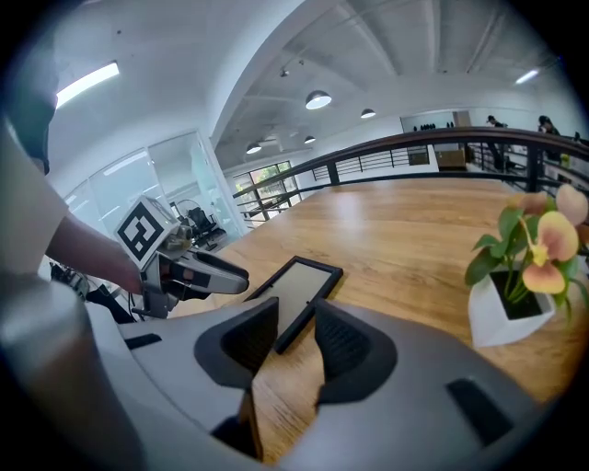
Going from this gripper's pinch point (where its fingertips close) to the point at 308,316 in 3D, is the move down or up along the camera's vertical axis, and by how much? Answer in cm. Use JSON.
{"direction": "down", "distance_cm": 5.9}

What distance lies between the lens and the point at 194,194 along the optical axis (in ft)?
11.476

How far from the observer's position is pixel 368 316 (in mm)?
69

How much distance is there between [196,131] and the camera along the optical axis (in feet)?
5.830

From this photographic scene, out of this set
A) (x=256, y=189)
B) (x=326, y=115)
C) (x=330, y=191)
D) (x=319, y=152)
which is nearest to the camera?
(x=330, y=191)

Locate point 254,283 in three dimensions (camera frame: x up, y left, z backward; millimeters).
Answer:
(-109, 87, -274)

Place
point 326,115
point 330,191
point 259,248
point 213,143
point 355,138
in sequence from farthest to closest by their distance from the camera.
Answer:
point 355,138, point 326,115, point 213,143, point 330,191, point 259,248

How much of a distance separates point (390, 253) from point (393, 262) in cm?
2.5

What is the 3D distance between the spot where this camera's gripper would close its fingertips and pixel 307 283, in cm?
12.1

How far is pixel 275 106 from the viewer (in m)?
3.184

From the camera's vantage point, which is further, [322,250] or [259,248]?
[259,248]

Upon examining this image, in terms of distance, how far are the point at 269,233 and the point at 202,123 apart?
2806 mm

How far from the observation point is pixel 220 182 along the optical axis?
2.214 m

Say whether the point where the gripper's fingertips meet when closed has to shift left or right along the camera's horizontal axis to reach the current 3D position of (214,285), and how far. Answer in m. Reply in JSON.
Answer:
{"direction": "left", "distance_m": 0.101}

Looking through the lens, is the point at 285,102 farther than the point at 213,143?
Yes

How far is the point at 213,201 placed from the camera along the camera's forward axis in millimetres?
2807

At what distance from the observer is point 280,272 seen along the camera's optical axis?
0.263 metres

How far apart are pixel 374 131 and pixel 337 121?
4.728 feet

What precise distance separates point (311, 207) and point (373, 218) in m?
0.308

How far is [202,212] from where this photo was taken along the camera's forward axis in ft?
12.357

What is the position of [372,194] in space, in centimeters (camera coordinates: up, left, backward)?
(15.2, -31.0, -51.5)

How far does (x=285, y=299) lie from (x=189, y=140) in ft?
10.270

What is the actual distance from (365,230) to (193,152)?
132.87 inches

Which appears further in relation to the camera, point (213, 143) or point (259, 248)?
point (213, 143)

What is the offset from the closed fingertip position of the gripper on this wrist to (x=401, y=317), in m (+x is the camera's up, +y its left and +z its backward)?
(-0.048, -0.131, -0.017)

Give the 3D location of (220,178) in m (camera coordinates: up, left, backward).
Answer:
(0.959, 1.350, -2.205)

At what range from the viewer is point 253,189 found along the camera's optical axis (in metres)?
1.860
